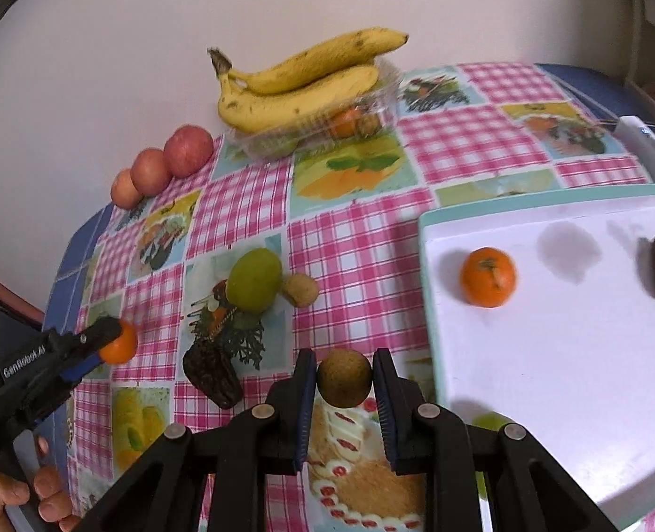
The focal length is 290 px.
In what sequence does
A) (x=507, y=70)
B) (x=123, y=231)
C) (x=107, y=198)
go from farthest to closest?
(x=107, y=198) → (x=123, y=231) → (x=507, y=70)

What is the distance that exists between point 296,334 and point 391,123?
0.733 feet

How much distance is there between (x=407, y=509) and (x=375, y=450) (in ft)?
0.15

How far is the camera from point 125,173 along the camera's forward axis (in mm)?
380

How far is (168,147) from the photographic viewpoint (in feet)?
1.11

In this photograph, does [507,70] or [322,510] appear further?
[507,70]

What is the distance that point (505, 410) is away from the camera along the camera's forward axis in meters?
0.12

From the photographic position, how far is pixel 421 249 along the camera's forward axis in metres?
0.16

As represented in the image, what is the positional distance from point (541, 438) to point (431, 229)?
5.97 inches

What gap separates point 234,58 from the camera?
313 mm

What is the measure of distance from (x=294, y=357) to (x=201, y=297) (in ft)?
0.38

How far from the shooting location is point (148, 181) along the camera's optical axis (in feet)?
1.18

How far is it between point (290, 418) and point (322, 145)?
267 mm

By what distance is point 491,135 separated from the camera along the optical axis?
219 millimetres

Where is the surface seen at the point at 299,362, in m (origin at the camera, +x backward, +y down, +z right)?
(-0.103, 0.036, -0.011)

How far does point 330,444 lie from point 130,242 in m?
0.37

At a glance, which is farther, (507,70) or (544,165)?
(507,70)

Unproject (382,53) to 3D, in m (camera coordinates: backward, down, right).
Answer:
(-0.237, -0.222, 0.054)

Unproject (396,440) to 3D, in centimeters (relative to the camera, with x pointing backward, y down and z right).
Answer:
(-6.7, 4.7, 1.8)

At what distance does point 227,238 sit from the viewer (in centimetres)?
26.4

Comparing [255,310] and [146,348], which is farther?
[146,348]

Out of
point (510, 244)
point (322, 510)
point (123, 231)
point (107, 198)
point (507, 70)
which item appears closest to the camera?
point (322, 510)

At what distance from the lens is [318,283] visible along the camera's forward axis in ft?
0.69
